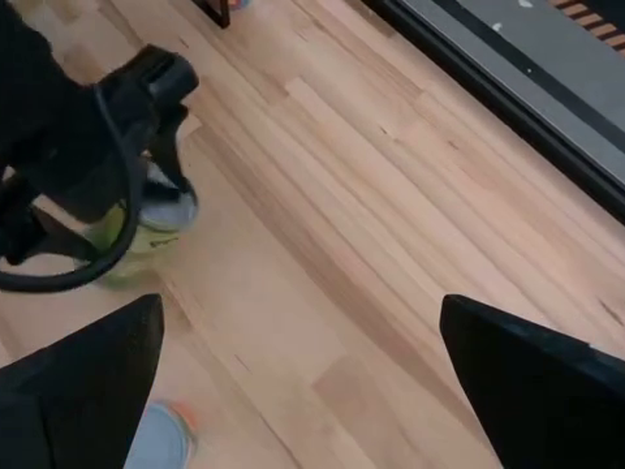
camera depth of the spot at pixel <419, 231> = 42.7 cm
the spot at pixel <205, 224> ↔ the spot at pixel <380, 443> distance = 24.8 cm
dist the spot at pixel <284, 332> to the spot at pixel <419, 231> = 16.5 cm
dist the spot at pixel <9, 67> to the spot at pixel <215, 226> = 26.9 cm
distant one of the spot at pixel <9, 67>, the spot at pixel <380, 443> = the spot at pixel <380, 443>
